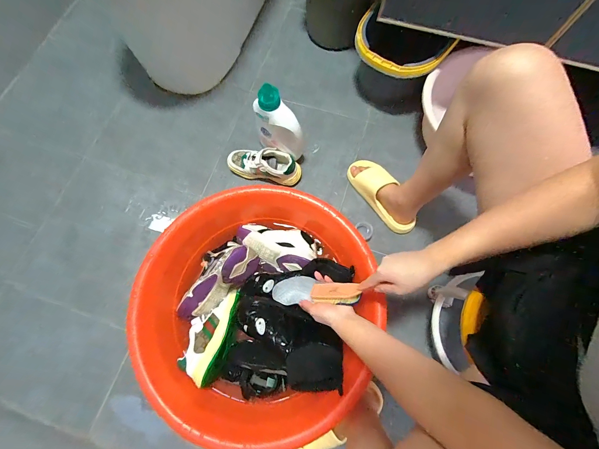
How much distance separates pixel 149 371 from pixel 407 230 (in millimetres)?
681

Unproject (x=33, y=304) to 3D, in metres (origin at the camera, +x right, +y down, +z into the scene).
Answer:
(-0.684, 0.206, 0.708)

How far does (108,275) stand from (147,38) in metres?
0.660

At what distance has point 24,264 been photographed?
2.433 feet

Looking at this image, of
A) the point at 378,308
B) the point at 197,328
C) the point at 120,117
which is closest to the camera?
the point at 378,308

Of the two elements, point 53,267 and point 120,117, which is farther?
point 120,117

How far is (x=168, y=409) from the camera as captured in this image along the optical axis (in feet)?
1.646

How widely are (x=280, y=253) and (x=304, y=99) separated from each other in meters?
0.563

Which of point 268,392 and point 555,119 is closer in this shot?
point 555,119

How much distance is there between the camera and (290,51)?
3.175ft

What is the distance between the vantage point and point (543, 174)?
41.4 centimetres

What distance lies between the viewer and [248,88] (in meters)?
0.925

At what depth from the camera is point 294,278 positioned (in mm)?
622

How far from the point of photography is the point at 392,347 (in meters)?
0.419

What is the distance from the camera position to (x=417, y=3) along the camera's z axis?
2.005 ft

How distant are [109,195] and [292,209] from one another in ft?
1.883

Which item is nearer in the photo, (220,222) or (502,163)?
(502,163)

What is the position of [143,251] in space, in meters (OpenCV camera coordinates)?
(-0.448, 0.077, 0.787)

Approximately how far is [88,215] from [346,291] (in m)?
0.772

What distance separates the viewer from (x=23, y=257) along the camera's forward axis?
749mm

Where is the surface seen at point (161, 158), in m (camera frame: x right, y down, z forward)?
(-0.437, -0.209, 0.873)

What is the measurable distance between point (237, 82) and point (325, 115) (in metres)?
0.311

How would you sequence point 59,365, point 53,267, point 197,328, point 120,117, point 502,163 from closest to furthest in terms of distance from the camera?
point 502,163, point 197,328, point 59,365, point 53,267, point 120,117
